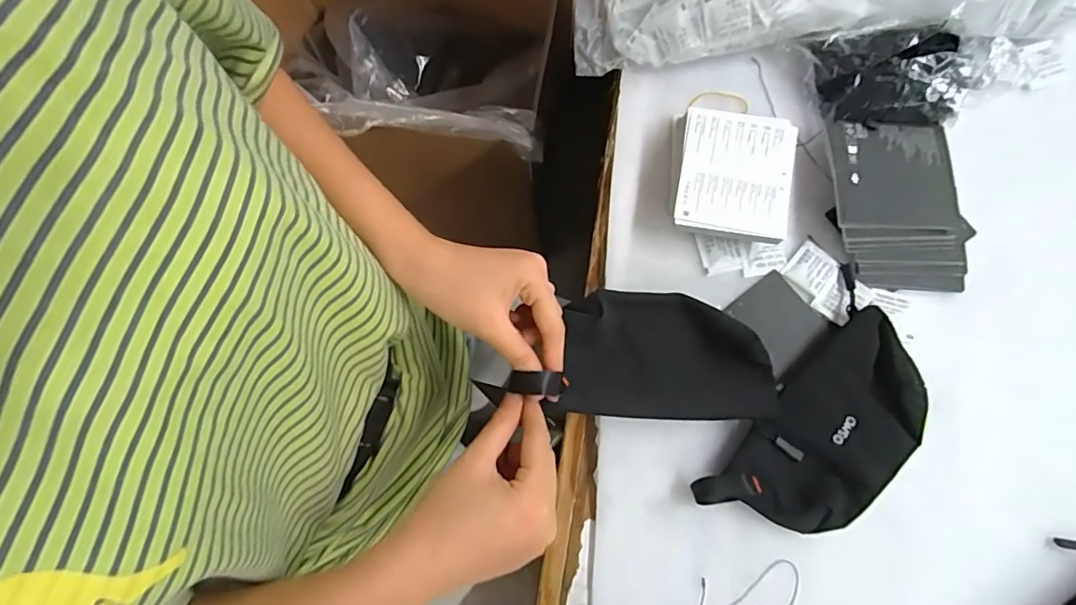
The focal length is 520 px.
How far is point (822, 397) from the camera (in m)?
0.401
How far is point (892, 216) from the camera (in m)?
0.434
